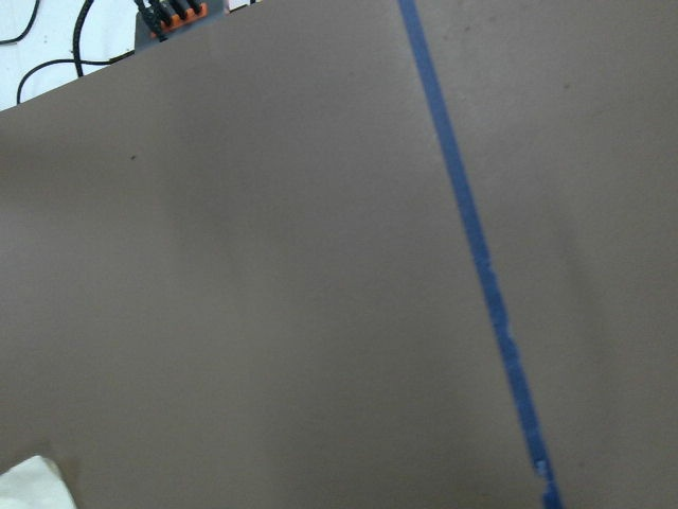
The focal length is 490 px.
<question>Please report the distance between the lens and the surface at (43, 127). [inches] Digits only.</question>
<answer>15.0</answer>
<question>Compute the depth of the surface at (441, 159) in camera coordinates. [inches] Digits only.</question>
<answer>12.2</answer>
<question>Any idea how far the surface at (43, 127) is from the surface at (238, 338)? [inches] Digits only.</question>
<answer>9.1</answer>
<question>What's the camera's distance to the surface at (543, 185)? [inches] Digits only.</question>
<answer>11.6</answer>
